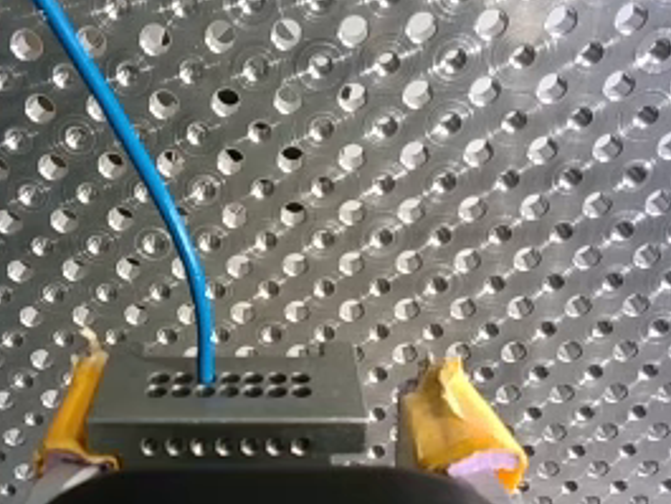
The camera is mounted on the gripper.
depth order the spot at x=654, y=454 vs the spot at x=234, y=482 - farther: the spot at x=654, y=454
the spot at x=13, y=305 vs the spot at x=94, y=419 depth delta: 16.0 centimetres
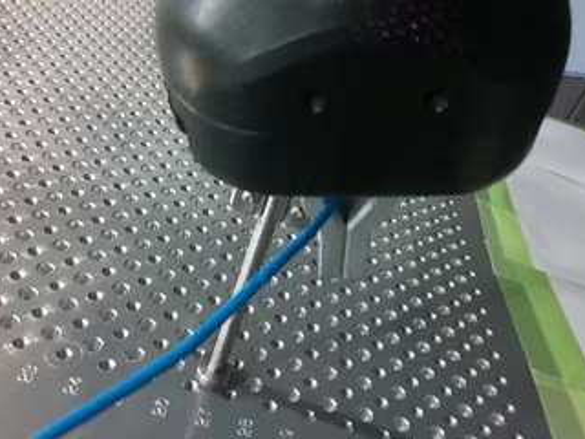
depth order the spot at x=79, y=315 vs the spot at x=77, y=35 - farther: the spot at x=77, y=35
